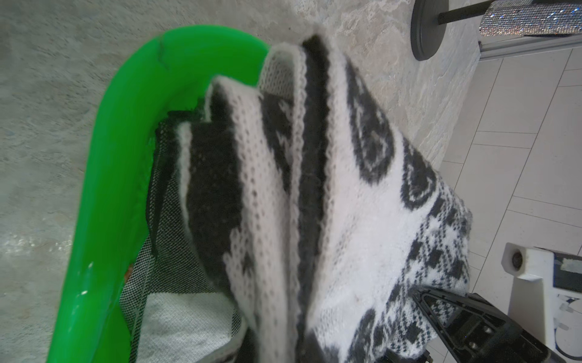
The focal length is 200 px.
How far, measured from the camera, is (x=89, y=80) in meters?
0.139

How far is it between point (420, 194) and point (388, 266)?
0.170 ft

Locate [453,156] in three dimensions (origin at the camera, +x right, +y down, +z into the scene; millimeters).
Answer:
(570, -91, 692)

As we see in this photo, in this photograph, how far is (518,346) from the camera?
0.201 metres

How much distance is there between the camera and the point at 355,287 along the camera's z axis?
11.1 cm

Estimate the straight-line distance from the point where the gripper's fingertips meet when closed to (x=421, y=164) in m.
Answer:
0.122

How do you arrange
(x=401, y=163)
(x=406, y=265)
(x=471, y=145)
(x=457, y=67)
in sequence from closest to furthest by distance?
(x=401, y=163)
(x=406, y=265)
(x=457, y=67)
(x=471, y=145)

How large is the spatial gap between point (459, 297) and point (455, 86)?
545mm

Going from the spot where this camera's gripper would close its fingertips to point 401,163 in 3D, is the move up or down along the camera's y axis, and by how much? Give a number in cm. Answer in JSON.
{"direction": "up", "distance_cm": 6.3}

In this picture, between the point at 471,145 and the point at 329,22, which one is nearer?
the point at 329,22

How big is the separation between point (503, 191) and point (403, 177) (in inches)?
28.86

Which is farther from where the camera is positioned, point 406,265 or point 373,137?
point 406,265

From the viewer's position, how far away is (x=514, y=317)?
21.6 cm

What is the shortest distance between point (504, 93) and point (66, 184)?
0.998 m

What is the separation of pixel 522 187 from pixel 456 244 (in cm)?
60.0

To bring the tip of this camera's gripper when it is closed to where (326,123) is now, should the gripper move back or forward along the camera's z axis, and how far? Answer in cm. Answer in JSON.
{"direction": "back", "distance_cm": 2.3}

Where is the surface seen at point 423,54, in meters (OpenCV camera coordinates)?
(0.252, -0.227, 0.375)

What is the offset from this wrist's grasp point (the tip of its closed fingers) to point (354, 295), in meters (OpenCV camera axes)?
(0.038, 0.006, 0.017)

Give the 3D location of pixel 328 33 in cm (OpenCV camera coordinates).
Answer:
(5.1, -17.2, 24.5)

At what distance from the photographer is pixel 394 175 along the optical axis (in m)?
0.116

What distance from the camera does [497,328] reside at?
0.207 m

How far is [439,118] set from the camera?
0.528 meters

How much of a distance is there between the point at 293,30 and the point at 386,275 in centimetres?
23.7

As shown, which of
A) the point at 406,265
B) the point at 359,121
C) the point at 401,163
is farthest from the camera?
the point at 406,265

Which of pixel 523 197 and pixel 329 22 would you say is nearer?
pixel 329 22

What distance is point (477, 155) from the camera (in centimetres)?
64.9

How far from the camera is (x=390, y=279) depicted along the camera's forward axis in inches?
5.86
